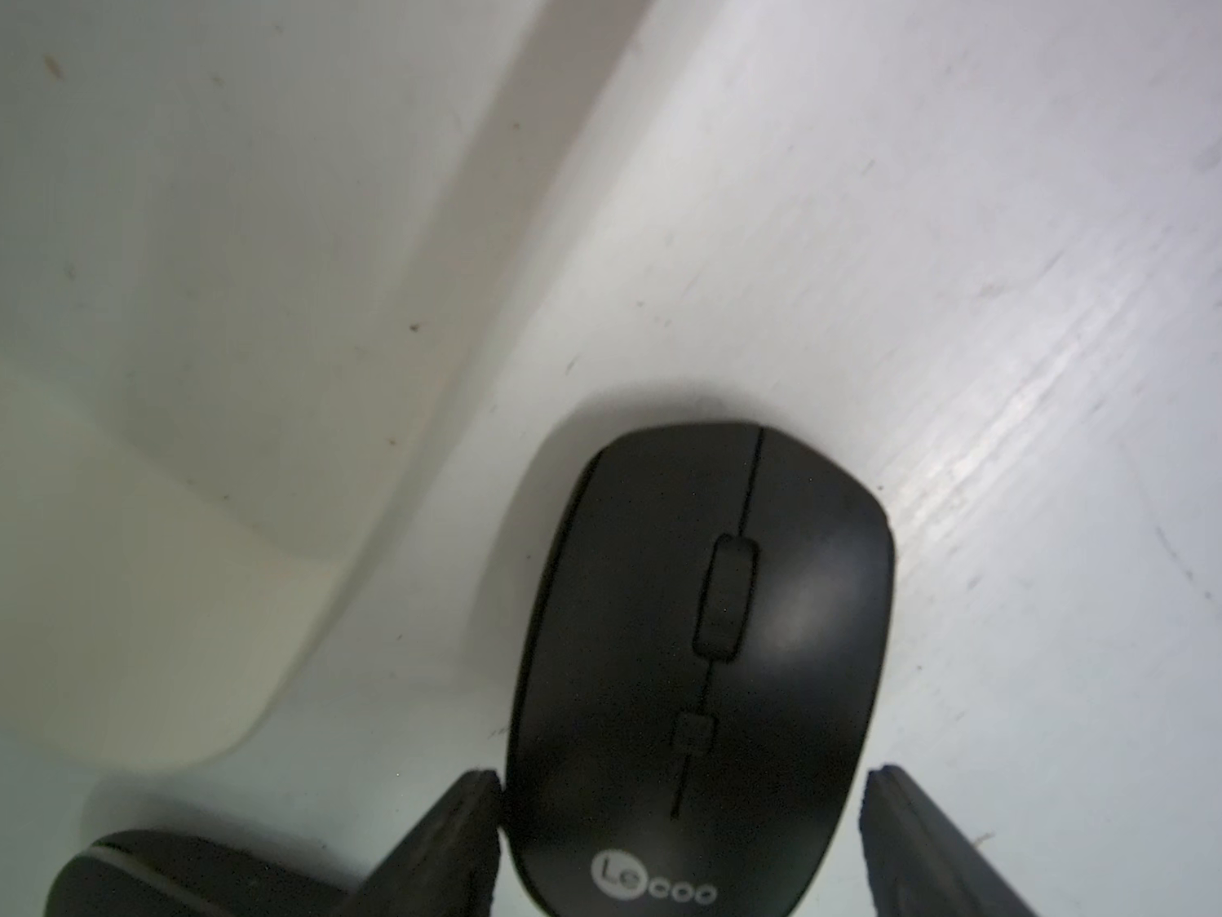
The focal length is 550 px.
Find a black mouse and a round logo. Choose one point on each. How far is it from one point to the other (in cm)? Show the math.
Black mouse: pixel (704, 654), depth ≈ 8.5 cm
Round logo: pixel (617, 868), depth ≈ 8.7 cm
Offset across the image ≈ 3.5 cm
Depth offset = 8.7 - 8.5 = 0.2 cm
Total distance = √(offset across the image² + depth offset²) = √(3.5² + 0.2²) = 3.5 cm
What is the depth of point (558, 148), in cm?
8.5
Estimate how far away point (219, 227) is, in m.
0.091
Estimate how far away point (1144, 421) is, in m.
0.093
